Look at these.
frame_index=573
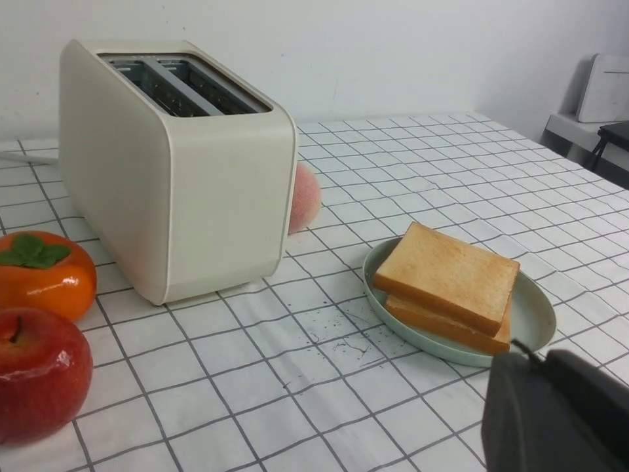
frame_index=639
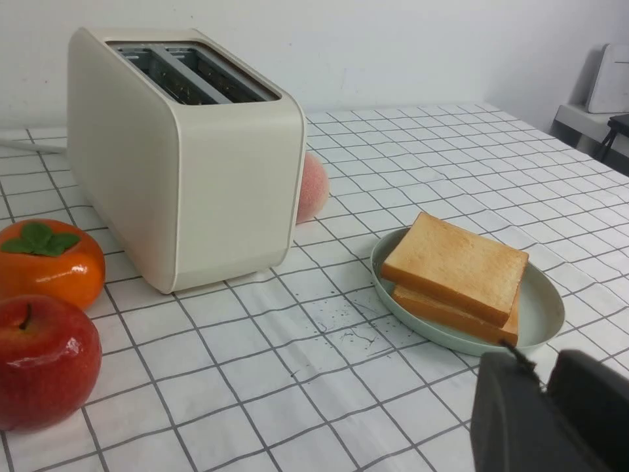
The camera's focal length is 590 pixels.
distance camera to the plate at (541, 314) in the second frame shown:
57.0 cm.
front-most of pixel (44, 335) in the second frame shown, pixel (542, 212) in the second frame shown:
Pixel (44, 335) in the second frame shown.
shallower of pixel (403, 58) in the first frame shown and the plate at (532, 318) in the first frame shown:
The plate at (532, 318) in the first frame shown.
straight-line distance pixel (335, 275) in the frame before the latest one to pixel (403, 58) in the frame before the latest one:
60.6 cm.
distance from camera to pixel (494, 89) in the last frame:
125.8 cm.
